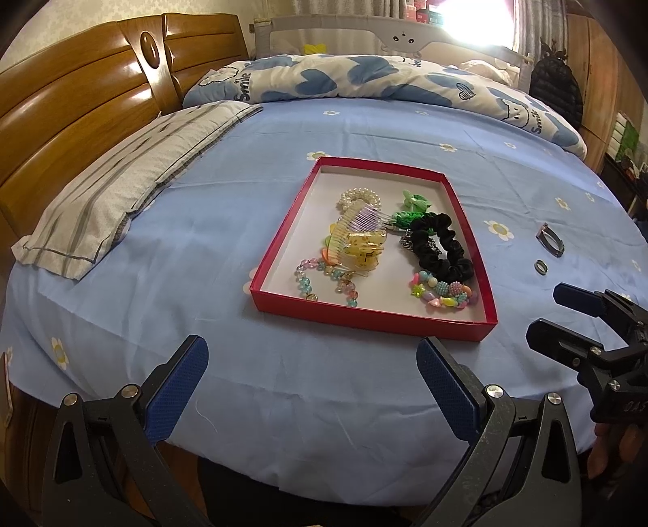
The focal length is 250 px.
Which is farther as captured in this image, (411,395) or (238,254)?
(238,254)

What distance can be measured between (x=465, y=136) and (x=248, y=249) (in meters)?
0.68

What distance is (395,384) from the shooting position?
0.549 ft

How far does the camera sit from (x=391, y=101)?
0.76 metres

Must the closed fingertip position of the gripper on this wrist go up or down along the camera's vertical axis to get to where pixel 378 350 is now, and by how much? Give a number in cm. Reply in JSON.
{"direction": "down", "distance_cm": 3.2}

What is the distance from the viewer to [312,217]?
310 mm

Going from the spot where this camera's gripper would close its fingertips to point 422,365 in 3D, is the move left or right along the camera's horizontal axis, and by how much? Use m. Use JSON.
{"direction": "right", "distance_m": 0.051}

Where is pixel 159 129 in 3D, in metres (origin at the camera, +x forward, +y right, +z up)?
(0.539, -0.442, 0.397)

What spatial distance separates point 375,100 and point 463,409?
0.98 m

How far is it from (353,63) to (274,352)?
3.289ft

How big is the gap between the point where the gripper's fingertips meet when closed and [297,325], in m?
0.08

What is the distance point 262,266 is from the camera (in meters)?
0.22

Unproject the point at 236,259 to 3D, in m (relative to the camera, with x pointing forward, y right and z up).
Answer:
(0.264, -0.084, 0.008)

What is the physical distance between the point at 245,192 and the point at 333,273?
0.21m

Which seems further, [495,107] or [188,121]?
[495,107]

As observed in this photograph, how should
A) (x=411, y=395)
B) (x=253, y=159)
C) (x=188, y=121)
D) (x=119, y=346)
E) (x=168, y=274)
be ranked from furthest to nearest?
(x=188, y=121) > (x=253, y=159) > (x=168, y=274) > (x=119, y=346) > (x=411, y=395)

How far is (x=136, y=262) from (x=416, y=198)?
39.8 cm

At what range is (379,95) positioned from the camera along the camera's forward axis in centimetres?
76.3

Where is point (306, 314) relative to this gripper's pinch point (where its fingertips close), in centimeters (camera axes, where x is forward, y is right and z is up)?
(7.0, -0.5, -0.4)

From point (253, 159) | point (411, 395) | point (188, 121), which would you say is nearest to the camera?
point (411, 395)

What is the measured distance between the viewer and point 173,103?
76.8 centimetres

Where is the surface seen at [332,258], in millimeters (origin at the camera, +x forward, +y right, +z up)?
(248, 19, 9)

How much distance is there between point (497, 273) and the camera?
237 millimetres

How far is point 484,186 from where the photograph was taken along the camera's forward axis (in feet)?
1.23

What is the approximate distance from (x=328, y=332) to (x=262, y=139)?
49.5cm

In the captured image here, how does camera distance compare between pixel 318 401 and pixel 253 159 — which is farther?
pixel 253 159

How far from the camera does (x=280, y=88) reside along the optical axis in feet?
2.40
